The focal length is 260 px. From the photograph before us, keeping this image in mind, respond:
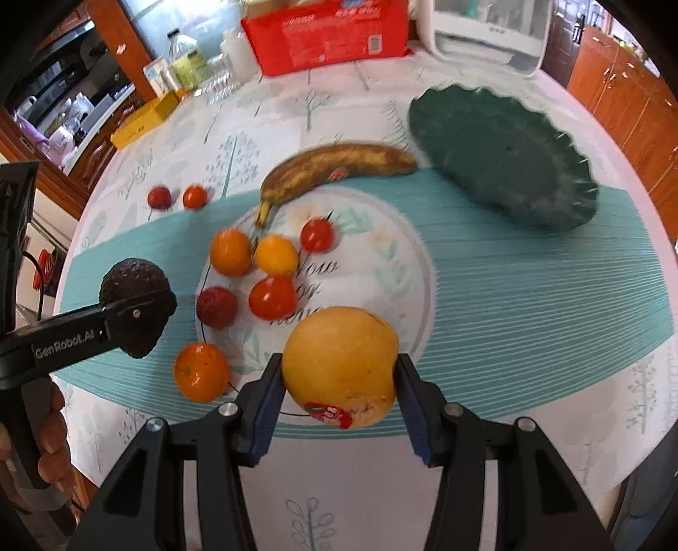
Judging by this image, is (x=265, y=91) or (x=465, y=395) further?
(x=265, y=91)

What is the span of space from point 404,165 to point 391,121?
0.105 m

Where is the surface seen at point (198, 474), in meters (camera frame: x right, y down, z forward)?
(-0.036, 0.046, 0.046)

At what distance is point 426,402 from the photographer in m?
0.078

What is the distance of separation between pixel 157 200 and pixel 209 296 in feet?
0.593

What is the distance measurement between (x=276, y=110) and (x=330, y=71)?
14.9cm

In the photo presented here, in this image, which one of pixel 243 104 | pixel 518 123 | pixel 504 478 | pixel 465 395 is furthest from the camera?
pixel 243 104

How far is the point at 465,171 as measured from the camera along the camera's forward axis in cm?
19.7

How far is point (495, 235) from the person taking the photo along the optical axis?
194 mm

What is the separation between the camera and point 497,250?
0.621 ft

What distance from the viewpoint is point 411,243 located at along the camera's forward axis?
0.202 metres

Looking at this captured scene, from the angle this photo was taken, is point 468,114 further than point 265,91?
No

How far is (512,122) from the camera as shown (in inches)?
8.96

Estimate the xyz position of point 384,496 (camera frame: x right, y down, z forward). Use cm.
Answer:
(3.2, 14.7, 14.1)

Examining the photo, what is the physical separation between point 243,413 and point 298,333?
0.137ft

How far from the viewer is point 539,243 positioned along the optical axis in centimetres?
18.5

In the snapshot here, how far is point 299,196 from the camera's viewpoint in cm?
23.4

